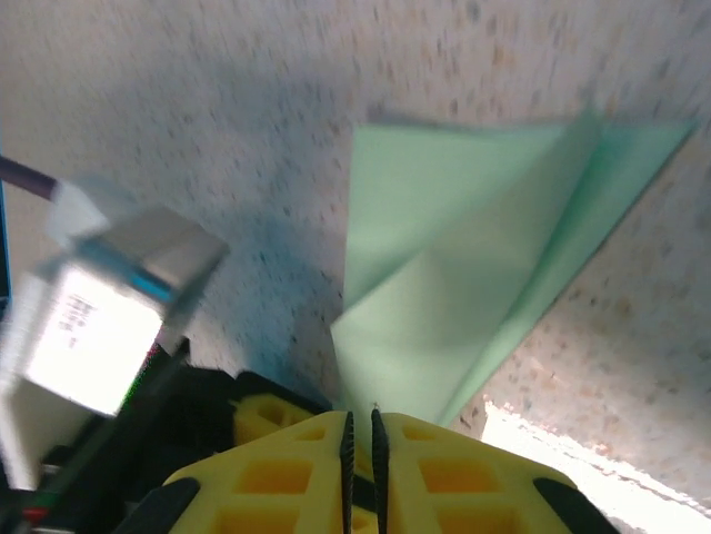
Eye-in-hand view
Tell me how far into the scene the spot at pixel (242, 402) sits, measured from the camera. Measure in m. Approximately 0.151 m.
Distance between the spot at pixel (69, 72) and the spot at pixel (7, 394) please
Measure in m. Approximately 0.327 m.
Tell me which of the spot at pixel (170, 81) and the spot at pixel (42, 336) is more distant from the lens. The spot at pixel (170, 81).
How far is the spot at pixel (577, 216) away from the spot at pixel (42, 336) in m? Approximately 0.130 m.
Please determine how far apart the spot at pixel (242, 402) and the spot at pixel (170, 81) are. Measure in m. Approximately 0.179 m.
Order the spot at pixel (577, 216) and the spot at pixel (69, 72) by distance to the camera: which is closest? The spot at pixel (577, 216).
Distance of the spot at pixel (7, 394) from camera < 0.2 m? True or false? True.
